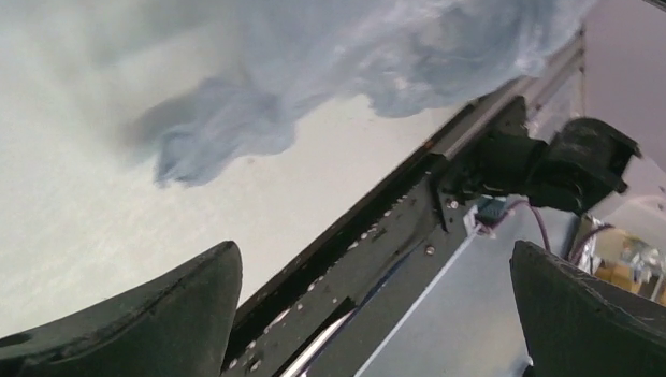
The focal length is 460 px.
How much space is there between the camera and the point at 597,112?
0.714m

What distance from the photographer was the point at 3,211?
22.9 cm

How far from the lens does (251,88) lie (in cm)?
30.4

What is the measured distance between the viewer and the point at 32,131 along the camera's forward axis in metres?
0.230

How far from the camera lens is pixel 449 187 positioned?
471mm

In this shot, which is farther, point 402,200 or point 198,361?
point 402,200

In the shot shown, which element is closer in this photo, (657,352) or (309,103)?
(657,352)

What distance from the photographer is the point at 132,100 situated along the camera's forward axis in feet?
0.843

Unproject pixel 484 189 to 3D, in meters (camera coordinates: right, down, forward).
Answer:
(0.172, 0.001, 0.505)

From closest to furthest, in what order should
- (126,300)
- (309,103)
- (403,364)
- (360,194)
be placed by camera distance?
(126,300) → (309,103) → (360,194) → (403,364)

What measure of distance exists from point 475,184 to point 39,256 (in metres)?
0.398

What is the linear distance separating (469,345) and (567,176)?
294 millimetres

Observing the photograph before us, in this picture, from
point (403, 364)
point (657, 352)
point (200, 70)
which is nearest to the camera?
point (657, 352)

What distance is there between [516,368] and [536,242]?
0.746 feet

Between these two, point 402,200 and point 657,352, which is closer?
point 657,352

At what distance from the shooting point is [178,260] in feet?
0.964

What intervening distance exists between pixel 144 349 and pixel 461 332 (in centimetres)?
54.9

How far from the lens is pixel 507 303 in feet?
2.180

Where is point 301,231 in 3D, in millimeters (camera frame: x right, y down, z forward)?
(-23, 33, 357)

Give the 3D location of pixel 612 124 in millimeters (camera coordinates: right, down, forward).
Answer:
(454, -105, 704)

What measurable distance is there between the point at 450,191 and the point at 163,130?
0.301 m

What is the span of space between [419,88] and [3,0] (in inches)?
11.33

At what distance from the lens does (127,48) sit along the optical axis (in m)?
0.250
